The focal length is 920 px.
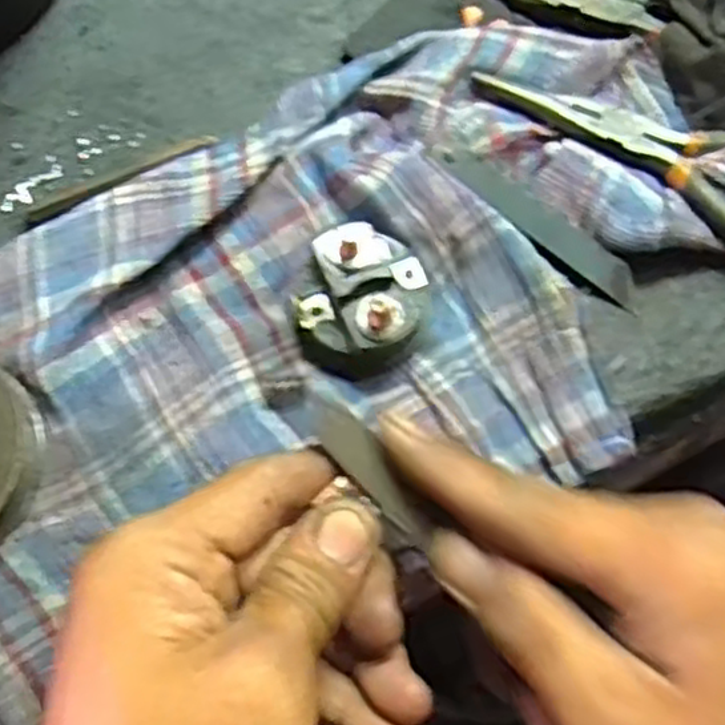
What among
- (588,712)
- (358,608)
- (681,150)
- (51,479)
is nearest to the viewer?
(588,712)

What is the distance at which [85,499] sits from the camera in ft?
0.98

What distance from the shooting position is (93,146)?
1.125 feet

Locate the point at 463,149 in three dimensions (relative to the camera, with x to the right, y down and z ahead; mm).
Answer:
(36, -77, 329)

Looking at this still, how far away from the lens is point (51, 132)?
1.124 ft

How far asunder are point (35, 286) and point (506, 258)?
16.3 cm

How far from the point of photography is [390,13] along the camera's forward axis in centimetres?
35.9

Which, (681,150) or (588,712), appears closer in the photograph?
(588,712)

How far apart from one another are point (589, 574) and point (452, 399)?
0.261 ft

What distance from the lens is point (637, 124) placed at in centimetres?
33.2

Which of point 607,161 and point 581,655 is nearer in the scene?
point 581,655

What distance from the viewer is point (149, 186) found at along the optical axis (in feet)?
1.05

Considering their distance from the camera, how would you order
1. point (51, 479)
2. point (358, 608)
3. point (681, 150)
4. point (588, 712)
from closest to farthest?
1. point (588, 712)
2. point (358, 608)
3. point (51, 479)
4. point (681, 150)

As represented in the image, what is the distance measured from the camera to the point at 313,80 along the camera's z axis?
334mm

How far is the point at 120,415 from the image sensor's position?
300 millimetres

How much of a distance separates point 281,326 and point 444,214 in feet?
0.23

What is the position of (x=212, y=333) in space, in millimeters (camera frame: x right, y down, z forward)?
(-51, -10, 309)

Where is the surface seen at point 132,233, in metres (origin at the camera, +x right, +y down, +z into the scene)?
(-0.080, -0.045, 0.316)

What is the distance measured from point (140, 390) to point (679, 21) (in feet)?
0.80

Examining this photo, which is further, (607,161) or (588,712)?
(607,161)

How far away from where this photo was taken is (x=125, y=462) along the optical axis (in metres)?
0.30

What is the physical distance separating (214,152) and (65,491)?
129mm

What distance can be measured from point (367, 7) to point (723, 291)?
175 mm
